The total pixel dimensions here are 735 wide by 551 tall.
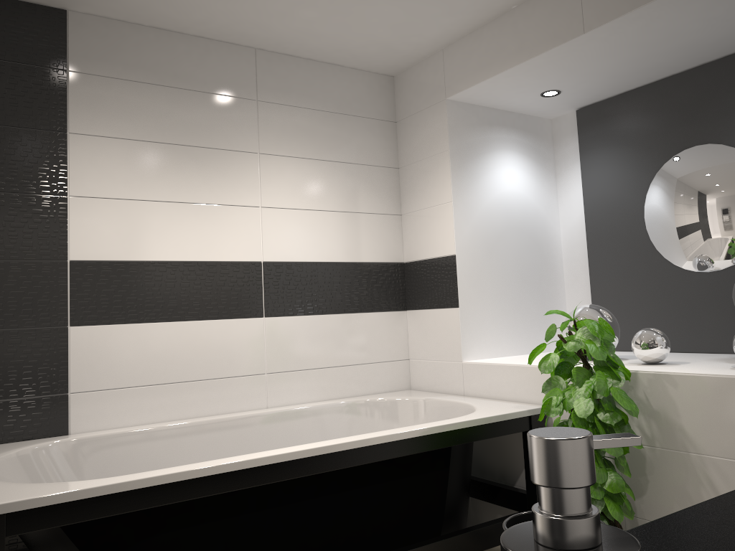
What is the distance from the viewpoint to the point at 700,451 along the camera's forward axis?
2.25 metres

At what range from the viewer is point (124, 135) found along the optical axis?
290cm

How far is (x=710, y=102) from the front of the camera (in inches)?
120

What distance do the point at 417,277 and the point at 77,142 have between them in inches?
73.2

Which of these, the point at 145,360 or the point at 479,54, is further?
the point at 479,54

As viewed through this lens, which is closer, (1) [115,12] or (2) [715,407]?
(2) [715,407]

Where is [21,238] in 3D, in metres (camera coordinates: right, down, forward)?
(-1.43, -0.07, 2.63)

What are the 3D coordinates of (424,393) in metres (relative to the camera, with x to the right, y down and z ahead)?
(0.31, 0.75, 3.43)

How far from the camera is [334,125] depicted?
3.54 m

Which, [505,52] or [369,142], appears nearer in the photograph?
[505,52]

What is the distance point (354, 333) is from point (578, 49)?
1.80 meters

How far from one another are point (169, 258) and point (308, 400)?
1011mm

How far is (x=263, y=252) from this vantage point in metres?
3.23

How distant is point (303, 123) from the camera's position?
135 inches

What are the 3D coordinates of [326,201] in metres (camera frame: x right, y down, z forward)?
(-0.22, -0.29, 3.46)

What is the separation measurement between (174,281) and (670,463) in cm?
220

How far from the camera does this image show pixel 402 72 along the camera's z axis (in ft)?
12.3

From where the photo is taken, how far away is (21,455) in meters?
2.39

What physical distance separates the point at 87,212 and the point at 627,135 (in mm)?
2740

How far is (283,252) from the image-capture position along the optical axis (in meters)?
3.29

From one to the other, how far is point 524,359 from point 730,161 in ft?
4.39

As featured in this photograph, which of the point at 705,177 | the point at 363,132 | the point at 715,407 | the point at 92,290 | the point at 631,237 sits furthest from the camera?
the point at 363,132

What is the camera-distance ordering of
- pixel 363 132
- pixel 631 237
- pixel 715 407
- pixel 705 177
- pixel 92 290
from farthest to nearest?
pixel 363 132 → pixel 631 237 → pixel 705 177 → pixel 92 290 → pixel 715 407
